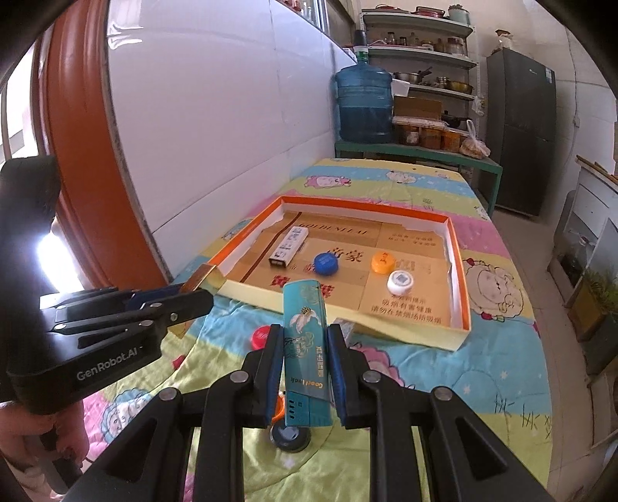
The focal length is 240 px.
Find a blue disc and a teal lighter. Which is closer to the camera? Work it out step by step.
Blue disc: at (325, 263), depth ≈ 28.6 cm
Teal lighter: at (308, 391), depth ≈ 10.2 cm
Depths: 10.2 < 28.6
Closer to the camera: teal lighter
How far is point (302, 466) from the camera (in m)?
0.13
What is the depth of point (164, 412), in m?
0.06
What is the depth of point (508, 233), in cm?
125.7
